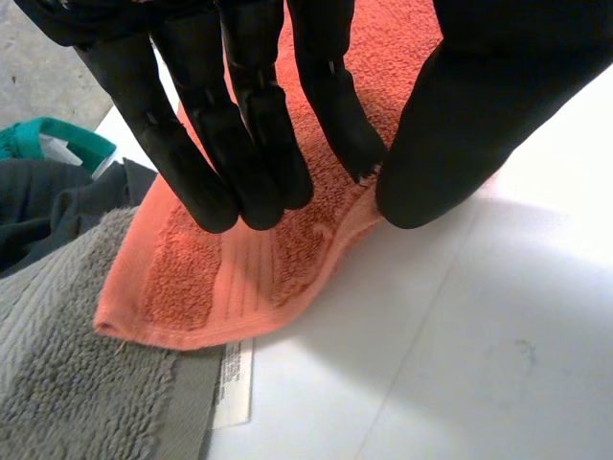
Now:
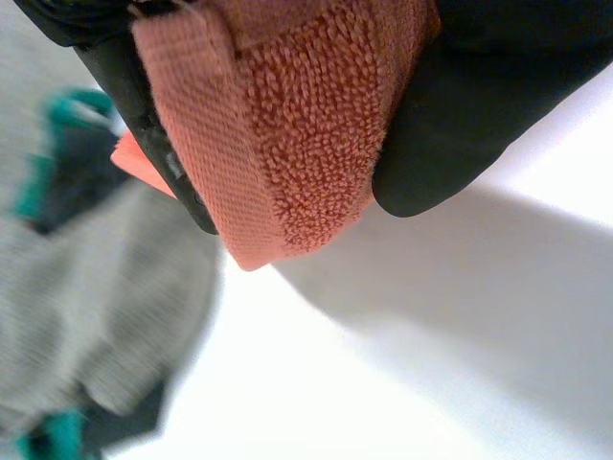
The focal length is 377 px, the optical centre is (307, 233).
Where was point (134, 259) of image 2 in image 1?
[24, 384]
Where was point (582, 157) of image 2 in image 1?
out of view
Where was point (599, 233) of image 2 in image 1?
out of view
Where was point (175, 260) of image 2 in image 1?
[115, 391]
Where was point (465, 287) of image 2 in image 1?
out of view
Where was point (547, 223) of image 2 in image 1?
out of view
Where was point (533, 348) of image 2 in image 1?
out of view
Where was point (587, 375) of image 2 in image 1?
out of view
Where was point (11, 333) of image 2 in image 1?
out of view
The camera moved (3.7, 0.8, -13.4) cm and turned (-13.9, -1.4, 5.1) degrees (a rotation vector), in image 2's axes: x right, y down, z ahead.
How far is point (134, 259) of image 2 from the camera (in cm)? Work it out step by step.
Same point in image 1: (24, 384)
Lens distortion: small
Without the rotation = (24, 384) rotated by (13.9, 1.4, -5.1) degrees = (66, 306)
Parallax in x = 66 - 134 = -68 px
Pixels from centre = 66 - 307 = -241 px
Depth = (focal length × move right - pixels from centre × move ahead) / parallax = (377 × 3.7 - (-241) × (-13.4)) / (-68) = (1394.9 - 3229.4) / (-68) = -1834.5 / (-68) = 27.0 cm
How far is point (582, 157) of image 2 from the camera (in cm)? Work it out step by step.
Same point in image 1: out of view, so can't triangulate
Depth ≈ 15.4 cm
